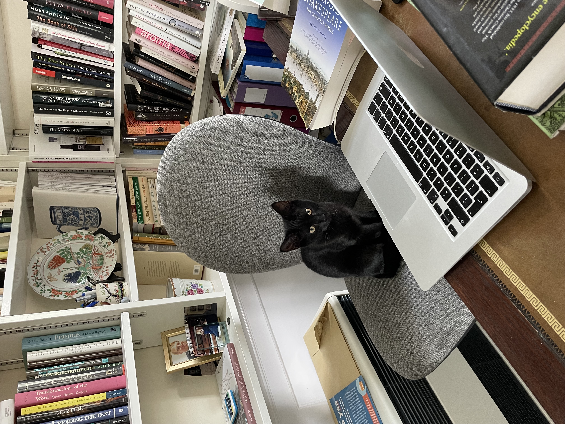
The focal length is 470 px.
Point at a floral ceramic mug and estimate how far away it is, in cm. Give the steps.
Pixel: (187, 287)
Edges: (166, 288), (213, 286)
Span in the image = √((213 − 166)² + (288 − 286)²) = 47 px
True span ≈ 13.3 cm
Distance from the camera = focal length × true span / span in the image = 470 × 13.3 / 47 = 133.0 cm
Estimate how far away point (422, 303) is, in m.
0.769
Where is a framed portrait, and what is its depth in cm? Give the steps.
Pixel: (181, 351)
Edges: (161, 340), (207, 363)
Span in the image = √((207 − 161)² + (363 − 340)²) = 51 px
True span ≈ 13.7 cm
Distance from the camera = focal length × true span / span in the image = 470 × 13.7 / 51 = 126.3 cm
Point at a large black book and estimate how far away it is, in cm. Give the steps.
Pixel: (72, 110)
Edges: (33, 108), (113, 112)
Span in the image = √((113 − 33)² + (112 − 108)²) = 80 px
True span ≈ 24.5 cm
Distance from the camera = focal length × true span / span in the image = 470 × 24.5 / 80 = 143.9 cm
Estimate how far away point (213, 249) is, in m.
0.843
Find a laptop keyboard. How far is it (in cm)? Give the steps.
Pixel: (436, 160)
Edges: (375, 94), (480, 209)
Span in the image = √((480 − 375)² + (209 − 94)²) = 156 px
True span ≈ 22.5 cm
Distance from the camera = focal length × true span / span in the image = 470 × 22.5 / 156 = 67.8 cm
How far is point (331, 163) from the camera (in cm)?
89.3
